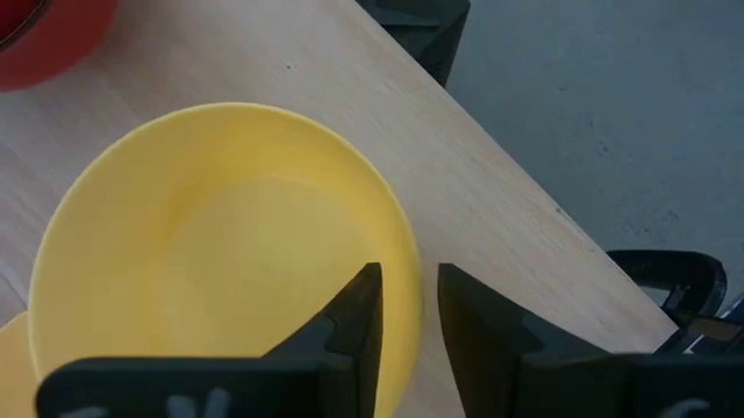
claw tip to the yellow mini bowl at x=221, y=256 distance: 8.3 centimeters
